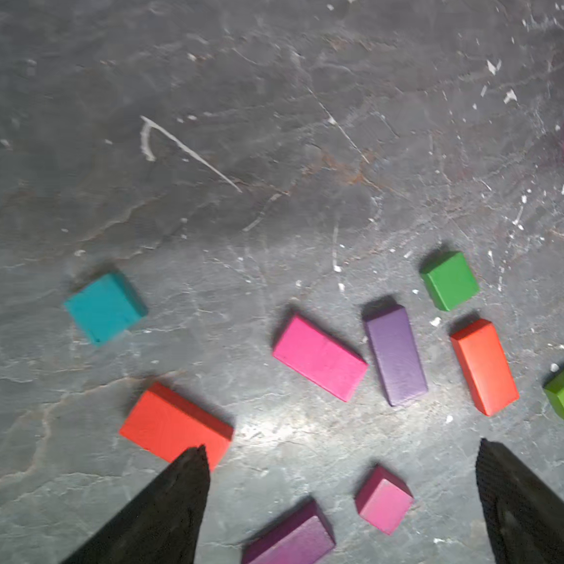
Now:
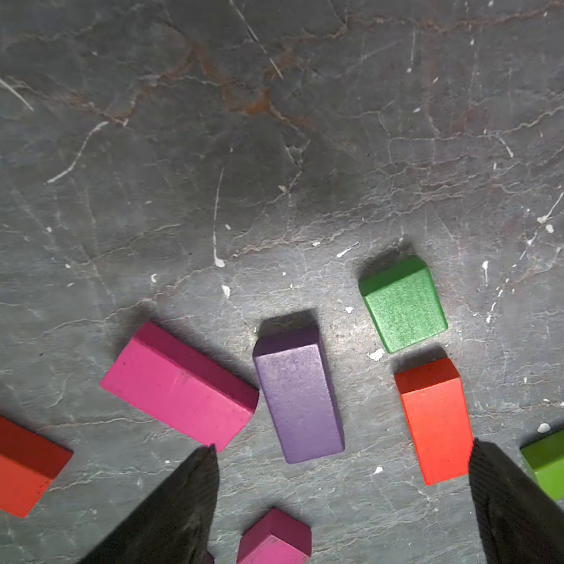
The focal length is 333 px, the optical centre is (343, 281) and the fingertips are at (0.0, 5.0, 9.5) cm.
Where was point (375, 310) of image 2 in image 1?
[435, 284]
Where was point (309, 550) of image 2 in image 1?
[408, 505]
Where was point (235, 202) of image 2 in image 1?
[346, 231]
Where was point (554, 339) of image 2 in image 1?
[542, 298]
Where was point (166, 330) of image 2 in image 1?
[305, 318]
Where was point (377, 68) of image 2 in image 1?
[415, 154]
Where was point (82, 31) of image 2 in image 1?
[270, 151]
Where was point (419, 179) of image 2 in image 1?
[444, 207]
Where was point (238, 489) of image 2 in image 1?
[351, 450]
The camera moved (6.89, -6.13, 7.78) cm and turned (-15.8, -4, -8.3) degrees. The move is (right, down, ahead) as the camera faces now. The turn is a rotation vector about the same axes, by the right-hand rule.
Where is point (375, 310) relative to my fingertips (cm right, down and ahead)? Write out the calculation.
Same point in image 1: (435, 284)
Lens distortion: small
With the camera's turn undone = (435, 284) rotated by (15.8, 4, 8.3) degrees = (469, 205)
Disparity in y = 205 - 310 = -105 px
Pixels from centre = 205 - 281 = -76 px
Depth = (focal length × move down - pixels from centre × move ahead) / disparity = (333 × (-6.13) - (-76) × 7.78) / (-105) = (-2041.29 - (-591.28)) / (-105) = -1450.01 / (-105) = 13.8 cm
Right of the camera = (x - centre x) × depth / focal length = (375 - 343) × 13.8 / 333 = 1.3 cm
Down from the camera = (y - centre y) × depth / focal length = (310 - 281) × 13.8 / 333 = 1.2 cm
Offset = (right, down, depth) - fingertips = (1.3, 1.2, 13.8) - (0.0, 5.0, 9.5) = (1.3, -3.8, 4.3) cm
Would closing now pinch that exact spot? no
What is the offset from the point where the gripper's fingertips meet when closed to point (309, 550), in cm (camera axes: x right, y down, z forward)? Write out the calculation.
Same point in image 1: (408, 505)
Lens distortion: small
With the camera's turn undone = (408, 505) rotated by (15.8, 4, 8.3) degrees = (399, 399)
Disparity in y = 399 - 550 = -151 px
Pixels from centre = 399 - 281 = 118 px
Depth = (focal length × move down - pixels from centre × move ahead) / disparity = (333 × (-6.13) - 118 × 7.78) / (-151) = (-2041.29 - 918.04) / (-151) = -2959.33 / (-151) = 19.6 cm
Right of the camera ≈ -2.0 cm
Down from the camera ≈ 14.9 cm
Offset = (right, down, depth) - fingertips = (-2.0, 14.9, 19.6) - (0.0, 5.0, 9.5) = (-2.0, 9.9, 10.1) cm
Would closing now pinch that exact spot? no
